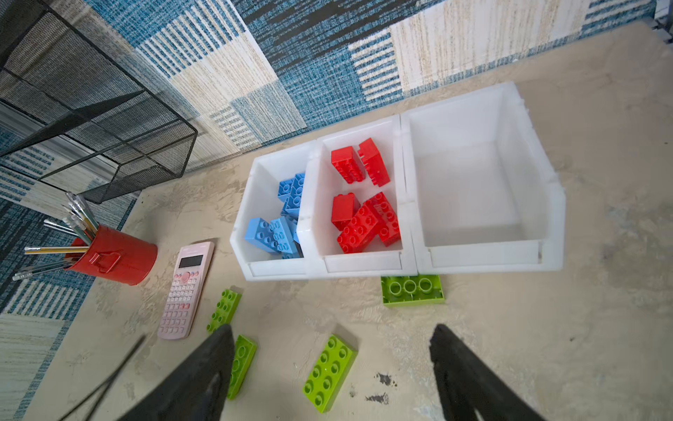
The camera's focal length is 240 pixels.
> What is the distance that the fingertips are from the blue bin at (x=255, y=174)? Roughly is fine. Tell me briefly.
About 33 cm from the blue bin at (x=255, y=174).
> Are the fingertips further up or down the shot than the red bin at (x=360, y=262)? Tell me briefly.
The fingertips are further down in the shot.
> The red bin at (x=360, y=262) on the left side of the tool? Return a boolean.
false
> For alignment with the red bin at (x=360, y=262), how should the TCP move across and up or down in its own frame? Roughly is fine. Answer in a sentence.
In the end effector's frame, pointing the fingers straight at the red bin at (x=360, y=262) calls for a shift of 3 cm right and 9 cm down.
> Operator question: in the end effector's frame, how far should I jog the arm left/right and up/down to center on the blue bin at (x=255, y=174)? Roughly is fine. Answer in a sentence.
The in-plane displacement from the gripper axis to the blue bin at (x=255, y=174) amounts to 12 cm left and 4 cm down.
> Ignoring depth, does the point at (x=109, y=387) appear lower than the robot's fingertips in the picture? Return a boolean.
True.
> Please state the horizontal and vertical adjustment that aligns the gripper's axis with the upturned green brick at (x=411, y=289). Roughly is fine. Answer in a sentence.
Move the gripper 9 cm right and 11 cm down.
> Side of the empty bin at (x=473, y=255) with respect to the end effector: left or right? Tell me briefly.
Going by the photo, right.
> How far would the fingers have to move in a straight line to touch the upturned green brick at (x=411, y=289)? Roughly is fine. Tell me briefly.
About 19 cm.
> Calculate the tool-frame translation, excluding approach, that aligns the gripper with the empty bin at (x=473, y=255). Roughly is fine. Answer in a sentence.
In the end effector's frame, pointing the fingers straight at the empty bin at (x=473, y=255) calls for a shift of 14 cm right and 5 cm down.
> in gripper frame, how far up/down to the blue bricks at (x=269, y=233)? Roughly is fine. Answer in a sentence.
In the gripper's frame, the vertical correction needed to align with the blue bricks at (x=269, y=233) is 11 cm down.
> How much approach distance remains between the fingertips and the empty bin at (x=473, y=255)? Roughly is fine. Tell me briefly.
Roughly 12 cm.
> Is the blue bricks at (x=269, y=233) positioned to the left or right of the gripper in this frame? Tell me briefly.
Hmm, left.
